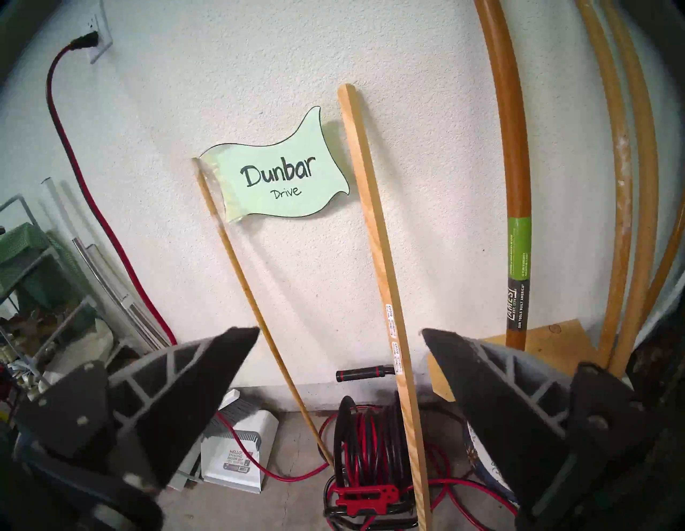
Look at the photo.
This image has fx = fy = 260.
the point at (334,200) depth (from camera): 438 mm
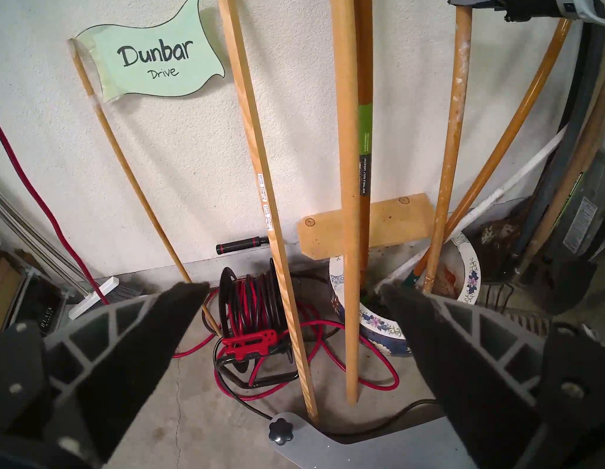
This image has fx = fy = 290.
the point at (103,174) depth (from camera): 609 mm
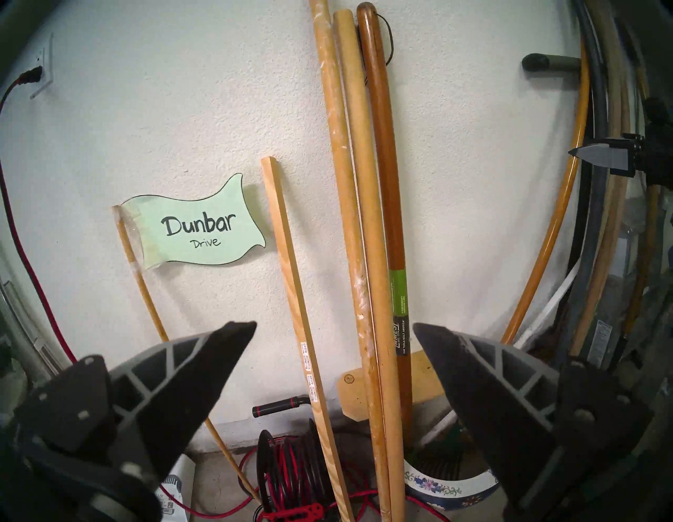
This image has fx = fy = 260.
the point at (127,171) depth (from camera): 386 mm
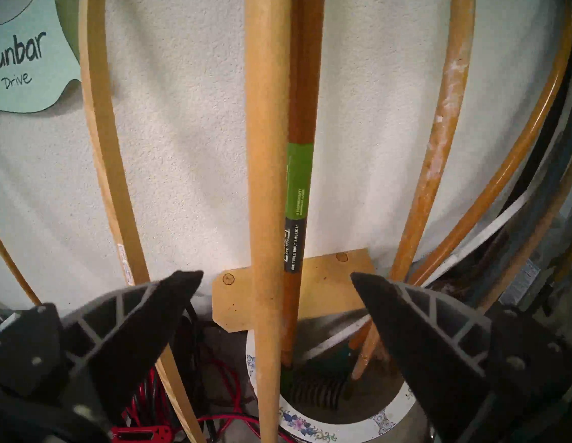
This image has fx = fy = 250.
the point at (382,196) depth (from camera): 495 mm
